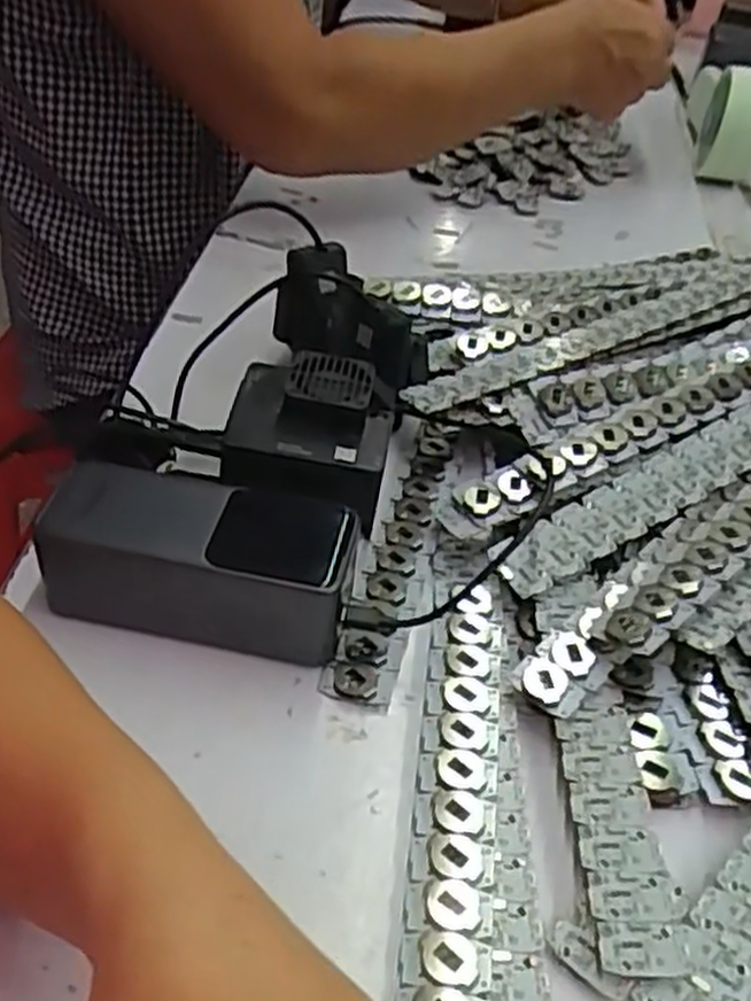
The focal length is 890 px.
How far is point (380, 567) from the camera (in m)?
0.418
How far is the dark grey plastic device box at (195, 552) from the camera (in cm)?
38.7
